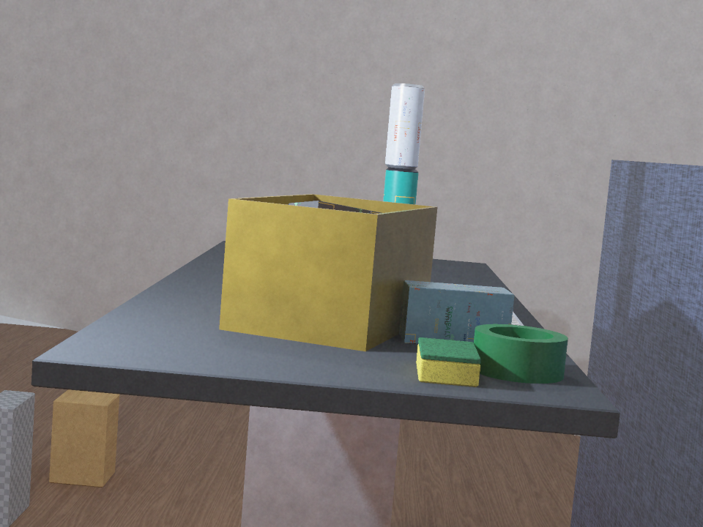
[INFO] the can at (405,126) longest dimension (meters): 0.13
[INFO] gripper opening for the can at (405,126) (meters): 0.05
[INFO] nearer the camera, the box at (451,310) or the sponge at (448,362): sponge
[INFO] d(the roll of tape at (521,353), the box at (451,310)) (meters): 0.20
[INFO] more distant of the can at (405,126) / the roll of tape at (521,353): can
